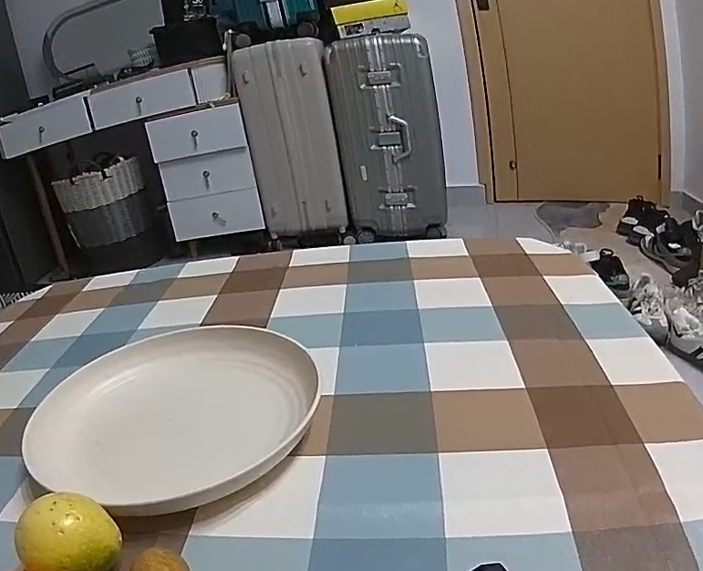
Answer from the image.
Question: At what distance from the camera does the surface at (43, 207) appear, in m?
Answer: Close to 2.136 meters.

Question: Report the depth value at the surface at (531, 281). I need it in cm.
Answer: 52.4 centimeters.

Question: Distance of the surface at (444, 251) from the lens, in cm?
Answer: That's 61.5 centimeters.

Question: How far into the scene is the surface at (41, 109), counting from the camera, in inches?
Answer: It's about 70.2 inches away.

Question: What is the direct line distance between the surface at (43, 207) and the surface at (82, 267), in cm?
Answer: Roughly 34.0 centimeters in a straight line.

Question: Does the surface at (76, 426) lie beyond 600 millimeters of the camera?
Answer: Nope

